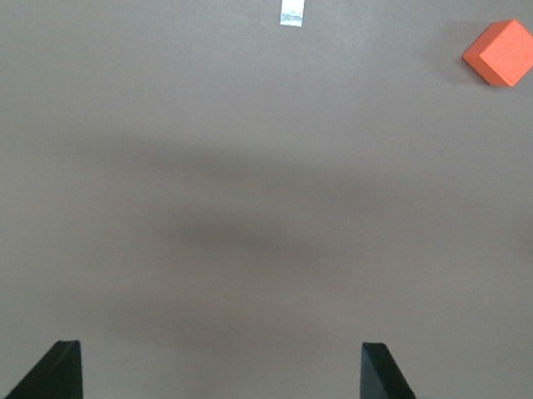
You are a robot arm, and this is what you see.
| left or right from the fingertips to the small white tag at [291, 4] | right |
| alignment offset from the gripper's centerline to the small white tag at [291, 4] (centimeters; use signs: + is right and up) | [5.2, 21.7] |
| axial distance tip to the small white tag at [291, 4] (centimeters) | 37.8 |
